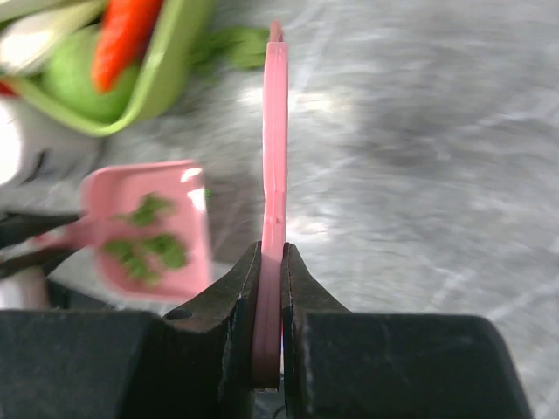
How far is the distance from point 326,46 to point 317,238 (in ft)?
0.633

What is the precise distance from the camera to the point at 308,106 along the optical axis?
1.141 feet

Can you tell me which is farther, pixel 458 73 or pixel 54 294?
pixel 54 294

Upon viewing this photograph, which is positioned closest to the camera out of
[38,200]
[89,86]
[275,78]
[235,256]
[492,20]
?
[275,78]

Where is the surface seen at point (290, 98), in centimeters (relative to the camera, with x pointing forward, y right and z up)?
(35.4, 0.5, 11.3)

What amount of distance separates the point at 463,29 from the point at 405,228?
0.180 meters

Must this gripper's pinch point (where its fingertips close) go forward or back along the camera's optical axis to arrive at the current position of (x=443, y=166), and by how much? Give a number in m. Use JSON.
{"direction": "forward", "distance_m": 0.160}

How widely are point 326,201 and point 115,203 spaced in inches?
8.77

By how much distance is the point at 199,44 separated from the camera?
363 millimetres

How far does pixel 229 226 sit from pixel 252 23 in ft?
0.734

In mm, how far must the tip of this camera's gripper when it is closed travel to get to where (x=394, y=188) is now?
213

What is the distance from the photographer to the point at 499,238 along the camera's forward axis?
30.1cm

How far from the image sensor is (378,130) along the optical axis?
326 mm

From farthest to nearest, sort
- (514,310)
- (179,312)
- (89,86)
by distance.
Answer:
(89,86) > (514,310) > (179,312)

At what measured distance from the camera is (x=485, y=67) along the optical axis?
0.285 meters

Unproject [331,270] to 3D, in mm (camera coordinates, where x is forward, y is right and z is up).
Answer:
(367, 49, -67)

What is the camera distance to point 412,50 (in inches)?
11.96

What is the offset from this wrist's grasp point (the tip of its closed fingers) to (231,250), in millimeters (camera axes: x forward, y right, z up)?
(263, -61, -33)

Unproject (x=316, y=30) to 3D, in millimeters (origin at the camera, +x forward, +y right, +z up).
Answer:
(333, 30, 173)

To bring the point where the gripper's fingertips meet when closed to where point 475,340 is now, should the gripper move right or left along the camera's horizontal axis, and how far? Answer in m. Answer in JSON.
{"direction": "right", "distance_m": 0.023}

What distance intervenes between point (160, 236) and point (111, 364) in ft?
1.157

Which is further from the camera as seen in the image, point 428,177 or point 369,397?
point 428,177

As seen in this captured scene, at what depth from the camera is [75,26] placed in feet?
1.149

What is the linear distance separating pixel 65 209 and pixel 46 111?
0.560 feet

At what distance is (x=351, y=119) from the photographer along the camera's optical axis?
13.14 inches

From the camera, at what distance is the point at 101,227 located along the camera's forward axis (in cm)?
36.4

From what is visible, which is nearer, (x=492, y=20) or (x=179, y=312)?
(x=179, y=312)
